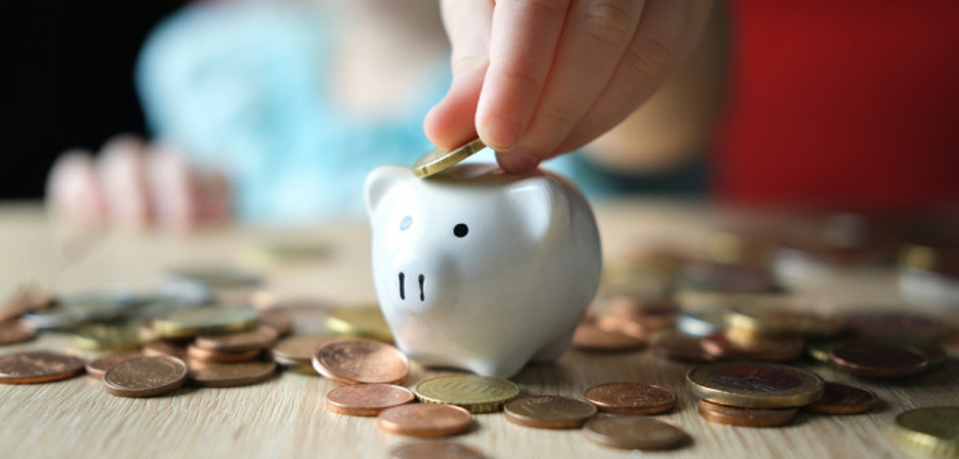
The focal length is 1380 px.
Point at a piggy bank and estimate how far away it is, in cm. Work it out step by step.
Pixel: (481, 265)
Edges: (372, 227), (590, 298)
Size in pixels = sqrt((590 - 372)**2 + (298 - 227)**2) = 229 px
True size ~ 4.4 cm
Distance from the camera = focal length * true size / size in pixels = 1380 * 4.4 / 229 = 26.5 cm
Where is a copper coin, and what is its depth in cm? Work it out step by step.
Pixel: (634, 433)
Edges: (584, 429), (686, 437)
Size in pixels = sqrt((686 - 584)**2 + (437 - 429)**2) = 102 px
True size ~ 1.7 cm
Distance from the camera = focal length * true size / size in pixels = 1380 * 1.7 / 102 = 23.0 cm
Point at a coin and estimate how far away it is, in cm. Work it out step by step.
Pixel: (754, 384)
Edges: (686, 380), (823, 388)
Size in pixels = sqrt((823 - 686)**2 + (388 - 380)**2) = 137 px
True size ~ 2.5 cm
Distance from the camera = focal length * true size / size in pixels = 1380 * 2.5 / 137 = 25.2 cm
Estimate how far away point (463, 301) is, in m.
0.263
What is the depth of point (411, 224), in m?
0.267
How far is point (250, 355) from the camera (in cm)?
28.1
